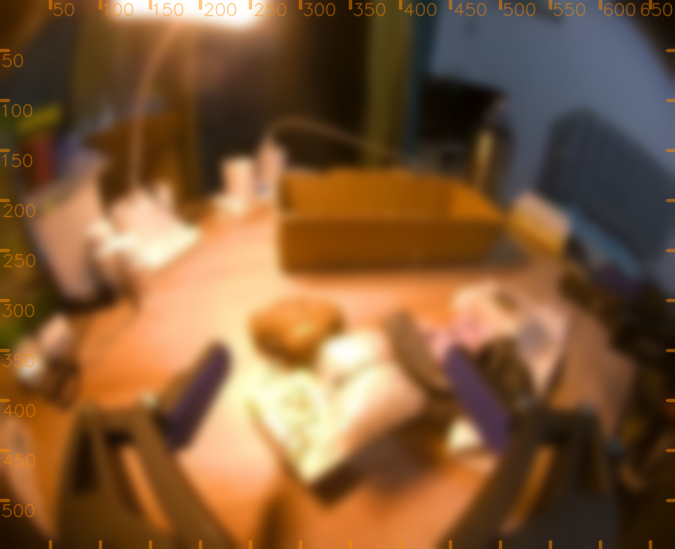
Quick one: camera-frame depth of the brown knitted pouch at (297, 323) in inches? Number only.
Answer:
7.0
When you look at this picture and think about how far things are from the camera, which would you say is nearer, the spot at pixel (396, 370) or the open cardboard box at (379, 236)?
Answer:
spot at pixel (396, 370)
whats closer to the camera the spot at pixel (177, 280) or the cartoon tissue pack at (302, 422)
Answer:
cartoon tissue pack at (302, 422)
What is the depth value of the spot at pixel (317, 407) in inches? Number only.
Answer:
5.3
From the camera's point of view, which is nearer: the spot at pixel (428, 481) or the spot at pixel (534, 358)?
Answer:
spot at pixel (428, 481)
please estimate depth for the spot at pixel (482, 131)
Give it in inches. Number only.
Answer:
13.0
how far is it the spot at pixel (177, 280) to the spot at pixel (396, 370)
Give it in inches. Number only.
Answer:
9.3
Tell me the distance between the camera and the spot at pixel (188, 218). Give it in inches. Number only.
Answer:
12.9
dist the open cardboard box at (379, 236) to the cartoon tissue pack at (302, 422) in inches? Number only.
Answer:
7.0
